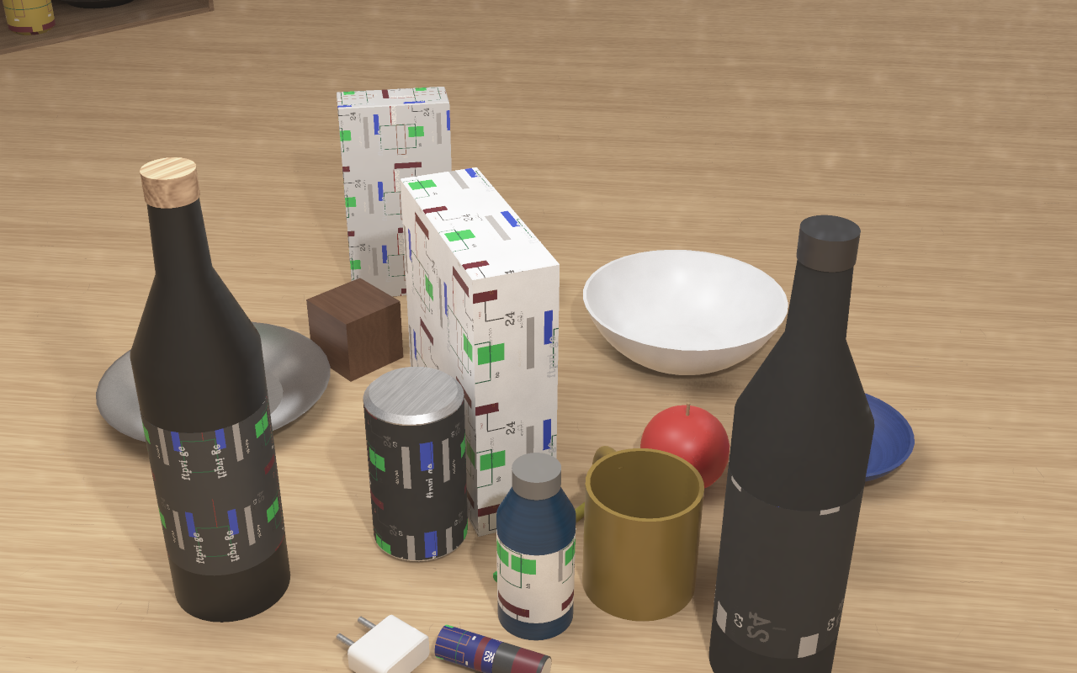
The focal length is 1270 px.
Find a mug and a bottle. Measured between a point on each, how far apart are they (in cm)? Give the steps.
Mug: pixel (641, 549), depth: about 79.2 cm
Bottle: pixel (535, 551), depth: about 77.0 cm
Gap across the image: about 6.6 cm
Depth gap = 79.2 - 77.0 = 2.2 cm
Total distance = sqrt(gap across the image^2 + depth gap^2) = sqrt(6.6^2 + 2.2^2) = 7.0 cm
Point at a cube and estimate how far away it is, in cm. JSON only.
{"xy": [356, 328], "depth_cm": 104.3}
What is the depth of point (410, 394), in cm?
82.9
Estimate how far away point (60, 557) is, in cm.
87.3
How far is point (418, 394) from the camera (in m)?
0.828
